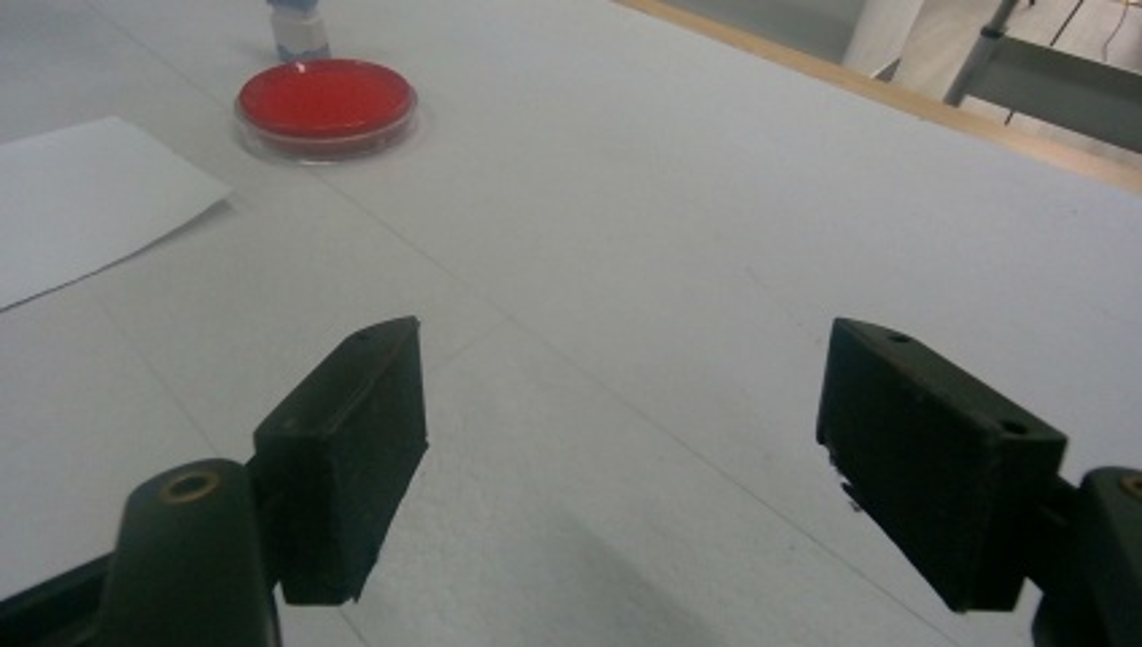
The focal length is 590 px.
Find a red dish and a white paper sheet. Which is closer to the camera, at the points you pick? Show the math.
Red dish: pixel (321, 109), depth: about 26.0 cm
White paper sheet: pixel (101, 192), depth: about 22.4 cm
Compare the depths: 22.4 < 26.0
Closer: white paper sheet
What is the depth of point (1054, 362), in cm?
20.7
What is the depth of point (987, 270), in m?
0.24
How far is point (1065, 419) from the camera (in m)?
0.19
